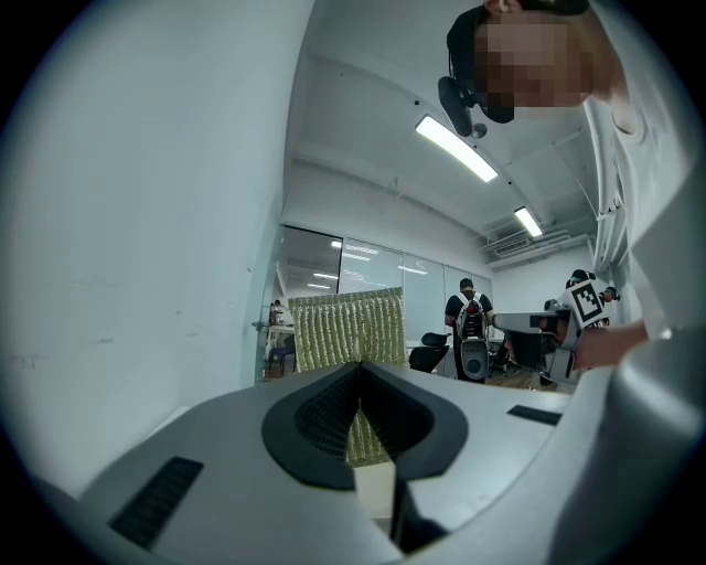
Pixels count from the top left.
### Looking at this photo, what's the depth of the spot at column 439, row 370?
2.7 m

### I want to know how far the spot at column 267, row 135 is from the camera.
0.8 m

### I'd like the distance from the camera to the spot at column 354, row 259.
2.6 m

